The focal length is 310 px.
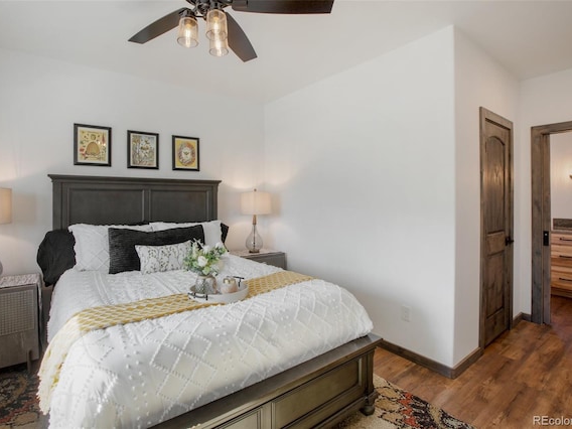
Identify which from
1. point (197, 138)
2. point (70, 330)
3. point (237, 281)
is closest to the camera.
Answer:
point (70, 330)

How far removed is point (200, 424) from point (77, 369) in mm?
520

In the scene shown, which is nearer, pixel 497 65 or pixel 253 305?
pixel 253 305

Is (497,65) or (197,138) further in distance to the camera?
(197,138)

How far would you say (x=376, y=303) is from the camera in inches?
115

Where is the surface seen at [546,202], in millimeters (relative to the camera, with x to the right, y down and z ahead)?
(2736, -122, 3388)

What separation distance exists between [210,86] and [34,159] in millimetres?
1904

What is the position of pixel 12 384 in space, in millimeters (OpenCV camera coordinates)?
(-1982, 1228, 2195)

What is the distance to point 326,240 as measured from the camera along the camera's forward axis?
3405 millimetres

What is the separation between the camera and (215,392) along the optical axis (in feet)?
4.36

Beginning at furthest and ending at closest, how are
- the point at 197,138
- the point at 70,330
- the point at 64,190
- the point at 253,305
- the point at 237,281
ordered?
1. the point at 197,138
2. the point at 64,190
3. the point at 237,281
4. the point at 253,305
5. the point at 70,330

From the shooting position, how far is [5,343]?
2235 millimetres

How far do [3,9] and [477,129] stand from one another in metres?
3.64

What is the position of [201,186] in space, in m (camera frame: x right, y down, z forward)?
(-0.99, -0.32, 3.63)

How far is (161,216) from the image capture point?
10.9ft

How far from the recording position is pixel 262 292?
6.27ft

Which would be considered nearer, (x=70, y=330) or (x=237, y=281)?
(x=70, y=330)

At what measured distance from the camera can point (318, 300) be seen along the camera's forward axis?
1.83m

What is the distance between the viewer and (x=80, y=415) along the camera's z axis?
3.42 feet

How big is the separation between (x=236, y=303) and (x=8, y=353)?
1.94 meters

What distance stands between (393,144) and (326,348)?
1.83 meters

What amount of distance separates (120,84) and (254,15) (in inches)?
70.5

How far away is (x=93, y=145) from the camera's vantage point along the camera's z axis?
3.03 metres
